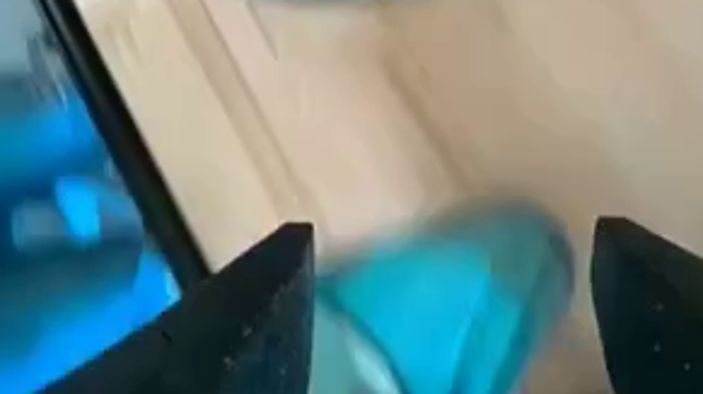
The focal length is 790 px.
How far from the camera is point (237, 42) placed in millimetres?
413

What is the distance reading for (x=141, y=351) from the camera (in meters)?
0.07

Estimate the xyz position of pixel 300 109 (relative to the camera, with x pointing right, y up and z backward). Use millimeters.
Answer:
(-26, 45, -400)

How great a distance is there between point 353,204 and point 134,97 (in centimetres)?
16.4

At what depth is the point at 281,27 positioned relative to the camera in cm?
39.4

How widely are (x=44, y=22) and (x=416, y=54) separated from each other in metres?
0.27

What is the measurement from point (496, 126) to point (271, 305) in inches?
10.79

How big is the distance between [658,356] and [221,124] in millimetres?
367

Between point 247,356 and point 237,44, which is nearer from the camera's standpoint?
point 247,356

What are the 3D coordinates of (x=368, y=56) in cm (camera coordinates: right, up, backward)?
(0.8, 6.7, -36.9)

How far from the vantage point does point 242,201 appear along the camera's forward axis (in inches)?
17.26

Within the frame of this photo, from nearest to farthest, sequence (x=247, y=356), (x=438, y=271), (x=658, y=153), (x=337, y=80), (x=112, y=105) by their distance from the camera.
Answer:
(x=247, y=356), (x=438, y=271), (x=658, y=153), (x=337, y=80), (x=112, y=105)

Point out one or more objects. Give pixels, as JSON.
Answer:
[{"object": "teal glass", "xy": [423, 358]}]

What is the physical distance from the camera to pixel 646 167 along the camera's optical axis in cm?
30.7

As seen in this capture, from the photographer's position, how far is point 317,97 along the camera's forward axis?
392 millimetres

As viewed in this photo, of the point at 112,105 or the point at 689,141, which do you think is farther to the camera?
the point at 112,105

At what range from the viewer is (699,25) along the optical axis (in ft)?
0.93

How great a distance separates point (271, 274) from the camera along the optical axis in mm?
85
